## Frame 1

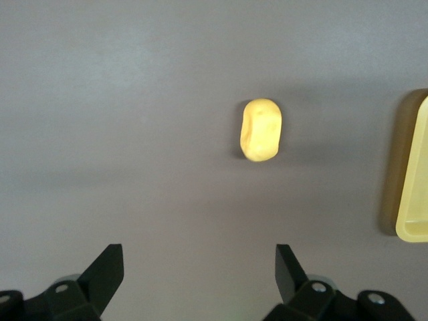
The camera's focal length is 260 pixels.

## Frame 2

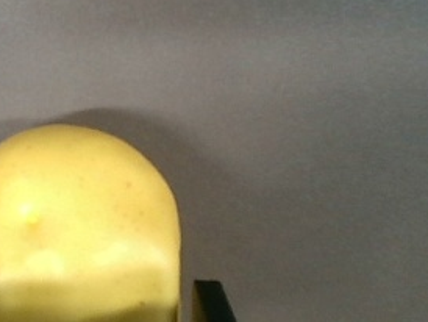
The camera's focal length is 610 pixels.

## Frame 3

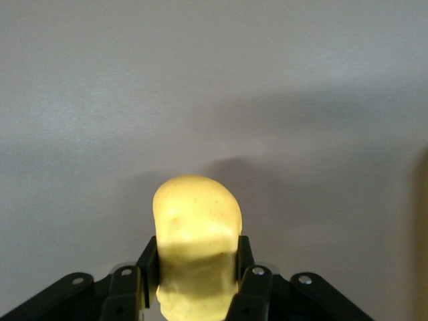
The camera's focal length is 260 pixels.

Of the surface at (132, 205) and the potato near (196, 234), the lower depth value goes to the potato near (196, 234).
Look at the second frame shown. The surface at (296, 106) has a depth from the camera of 7 in.
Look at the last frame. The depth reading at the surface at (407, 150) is 8 in.
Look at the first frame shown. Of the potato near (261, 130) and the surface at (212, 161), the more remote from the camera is the surface at (212, 161).
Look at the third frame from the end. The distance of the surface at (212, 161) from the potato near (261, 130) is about 4 in.
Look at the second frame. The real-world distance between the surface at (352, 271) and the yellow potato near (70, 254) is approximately 3 in.
